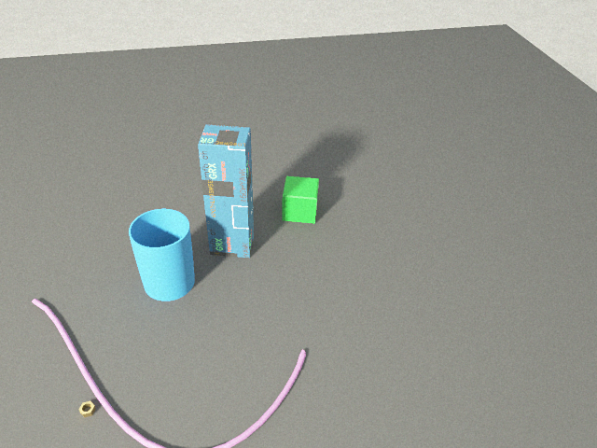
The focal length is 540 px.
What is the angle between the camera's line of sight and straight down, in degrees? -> about 48 degrees
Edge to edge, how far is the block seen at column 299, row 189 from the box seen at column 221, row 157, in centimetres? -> about 3.7 cm
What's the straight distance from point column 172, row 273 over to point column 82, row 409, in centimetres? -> about 12.4 cm
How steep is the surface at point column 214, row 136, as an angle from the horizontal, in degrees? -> about 0 degrees
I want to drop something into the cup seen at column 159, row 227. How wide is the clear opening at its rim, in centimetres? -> about 4.7 cm
